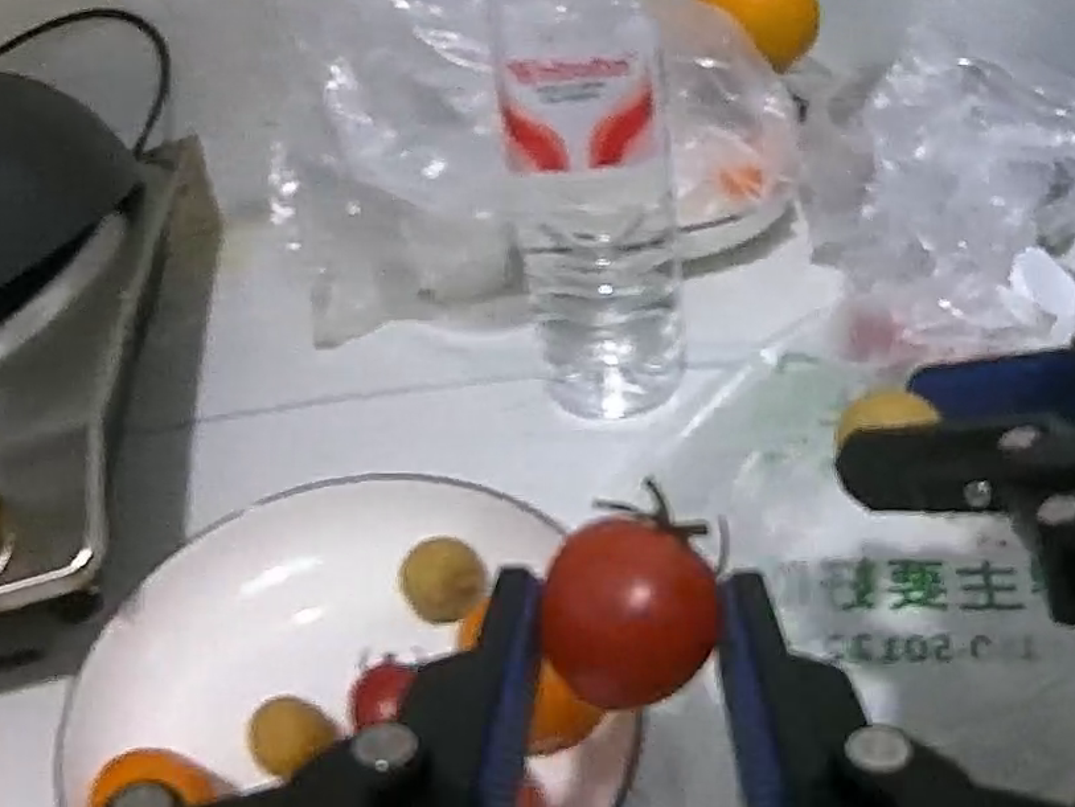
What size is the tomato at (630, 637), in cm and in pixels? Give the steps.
Physical span: about 2.8 cm
Opposite edges: (630, 517), (630, 709)
Apparent span = 709 - 517 = 192 px
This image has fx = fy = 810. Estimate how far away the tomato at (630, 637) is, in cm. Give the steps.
Distance = focal length * physical span / apparent span = 810 * 2.8 / 192 = 11.8 cm
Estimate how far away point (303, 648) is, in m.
0.243
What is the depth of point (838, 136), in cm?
40.1
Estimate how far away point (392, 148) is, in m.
0.339
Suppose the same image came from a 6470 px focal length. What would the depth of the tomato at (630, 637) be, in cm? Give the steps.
Distance = focal length * physical span / apparent span = 6470 * 2.8 / 192 = 94.4 cm
